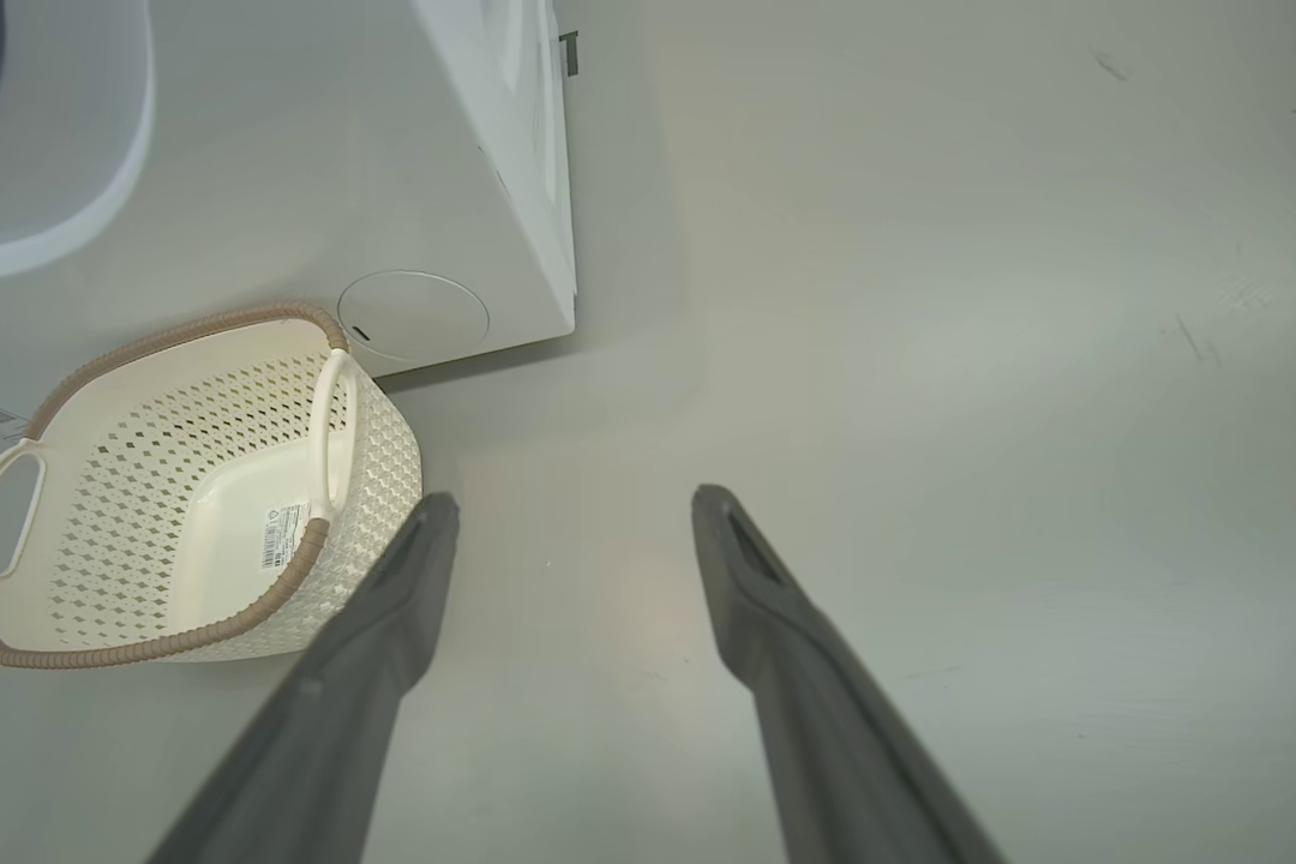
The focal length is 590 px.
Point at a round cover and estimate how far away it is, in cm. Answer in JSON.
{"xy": [412, 315], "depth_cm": 45.5}
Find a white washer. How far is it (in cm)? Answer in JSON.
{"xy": [291, 180], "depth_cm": 34.0}
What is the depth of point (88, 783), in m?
0.492
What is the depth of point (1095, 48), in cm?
50.5
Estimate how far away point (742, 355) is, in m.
0.481
